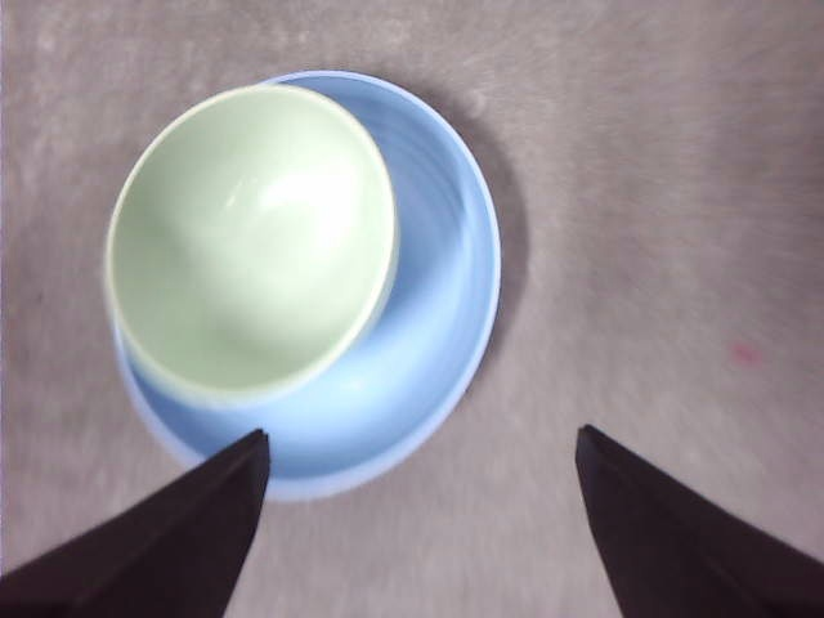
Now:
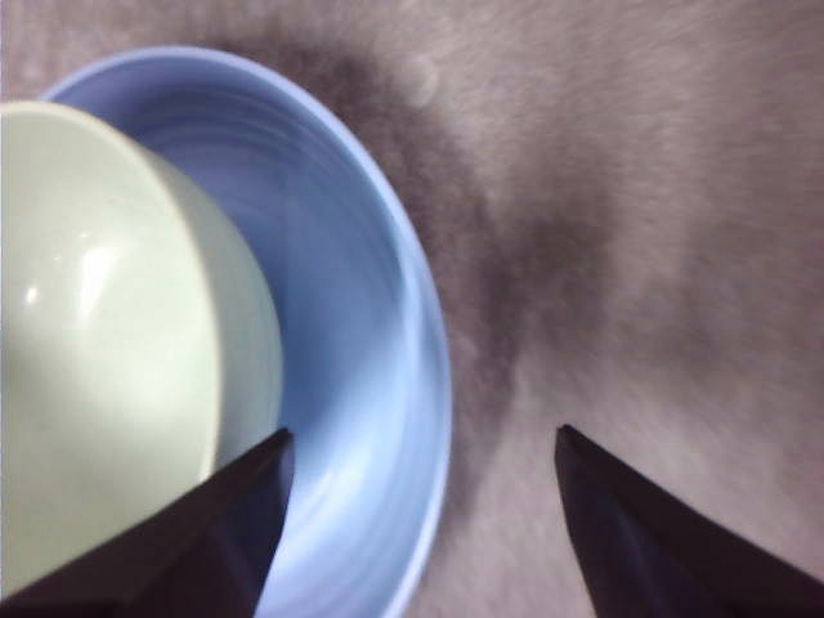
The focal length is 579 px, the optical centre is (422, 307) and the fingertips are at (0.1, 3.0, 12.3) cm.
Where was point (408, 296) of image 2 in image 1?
[468, 219]
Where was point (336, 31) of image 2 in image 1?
[422, 73]
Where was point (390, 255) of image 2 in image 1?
[456, 196]
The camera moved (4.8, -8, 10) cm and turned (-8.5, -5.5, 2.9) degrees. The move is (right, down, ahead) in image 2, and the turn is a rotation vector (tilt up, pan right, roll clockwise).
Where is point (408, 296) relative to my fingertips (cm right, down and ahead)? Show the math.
Same point in image 1: (468, 219)
Lens distortion: small
Corrected for the turn = (468, 219) rotated by (8.5, 5.5, -2.9) degrees = (520, 123)
Disparity in y = 123 - 296 = -173 px
Pixels from centre = 123 - 307 = -184 px
Depth = (focal length * move down - pixels from centre * move ahead) / disparity = (579 * (-8) - (-184) * 10) / (-173) = (-4632 - (-1840)) / (-173) = -2792 / (-173) = 16.1 cm
Right of the camera = (x - centre x) * depth / focal length = (408 - 422) * 16.1 / 579 = -0.4 cm
Down from the camera = (y - centre y) * depth / focal length = (296 - 307) * 16.1 / 579 = -0.3 cm
From the fingertips = (right, down, depth) - fingertips = (-0.4, -0.3, 16.1) - (0.1, 3.0, 12.3) = (-0.5, -3.3, 3.8) cm
Between the fingers? no
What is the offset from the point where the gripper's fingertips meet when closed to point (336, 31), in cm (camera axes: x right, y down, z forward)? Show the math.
Same point in image 1: (422, 73)
Lens distortion: small
Corrected for the turn = (422, 73) rotated by (8.5, 5.5, -2.9) degrees = (465, -36)
Disparity in x = 465 - 336 = 129 px
Pixels from centre = 465 - 422 = 43 px
Depth = (focal length * move right - pixels from centre * move ahead) / disparity = (579 * 4.8 - 43 * 10) / 129 = (2779.2 - 430) / 129 = 2349.2 / 129 = 18.2 cm
Right of the camera = (x - centre x) * depth / focal length = (336 - 422) * 18.2 / 579 = -2.7 cm
Down from the camera = (y - centre y) * depth / focal length = (31 - 307) * 18.2 / 579 = -8.7 cm
From the fingertips = (right, down, depth) - fingertips = (-2.7, -8.7, 18.2) - (0.1, 3.0, 12.3) = (-2.8, -11.7, 5.9) cm
Between the fingers? no
